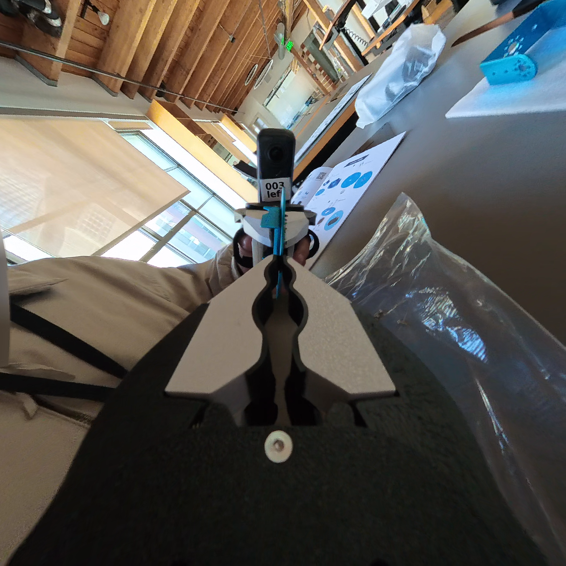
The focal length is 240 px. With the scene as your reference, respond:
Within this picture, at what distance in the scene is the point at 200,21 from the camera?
15.772 ft

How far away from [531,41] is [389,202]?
0.190 metres

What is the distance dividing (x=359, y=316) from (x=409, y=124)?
16.64 inches

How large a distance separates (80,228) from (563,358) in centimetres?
261.1

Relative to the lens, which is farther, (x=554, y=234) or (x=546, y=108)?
(x=546, y=108)

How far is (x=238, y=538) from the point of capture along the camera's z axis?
1.52 inches

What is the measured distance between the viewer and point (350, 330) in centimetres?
8.3

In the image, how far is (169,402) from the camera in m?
0.062

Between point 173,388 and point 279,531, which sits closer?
point 279,531

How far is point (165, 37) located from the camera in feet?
13.677

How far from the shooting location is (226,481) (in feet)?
0.147

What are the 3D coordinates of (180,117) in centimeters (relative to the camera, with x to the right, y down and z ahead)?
(-197.3, -318.9, 457.5)

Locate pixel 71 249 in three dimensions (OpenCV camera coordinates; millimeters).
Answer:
(-1597, -254, 1790)

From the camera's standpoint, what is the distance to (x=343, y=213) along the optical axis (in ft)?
1.213

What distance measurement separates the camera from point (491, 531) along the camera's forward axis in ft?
0.136

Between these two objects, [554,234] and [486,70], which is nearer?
[554,234]

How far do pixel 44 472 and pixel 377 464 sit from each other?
287mm
